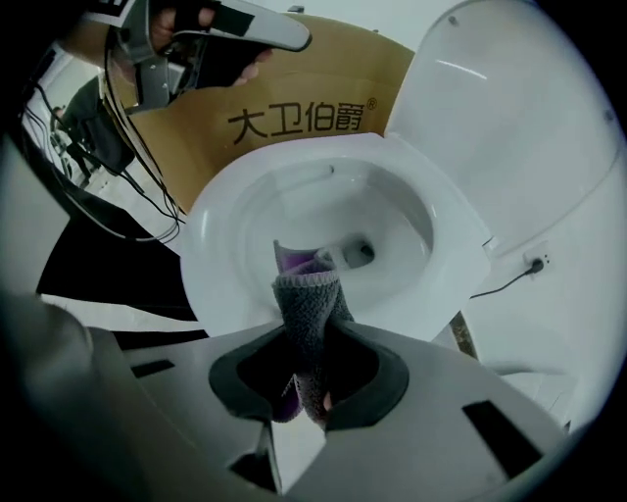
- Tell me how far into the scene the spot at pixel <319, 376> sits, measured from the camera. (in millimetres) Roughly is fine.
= 94
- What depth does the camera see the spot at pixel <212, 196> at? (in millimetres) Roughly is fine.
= 190
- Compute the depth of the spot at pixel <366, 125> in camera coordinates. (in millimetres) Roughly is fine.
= 341
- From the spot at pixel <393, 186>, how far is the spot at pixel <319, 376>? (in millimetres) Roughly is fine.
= 321
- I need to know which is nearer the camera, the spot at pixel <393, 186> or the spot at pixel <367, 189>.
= spot at pixel <393, 186>
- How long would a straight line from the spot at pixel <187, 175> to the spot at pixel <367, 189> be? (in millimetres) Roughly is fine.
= 443
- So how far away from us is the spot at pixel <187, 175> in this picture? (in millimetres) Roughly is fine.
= 276
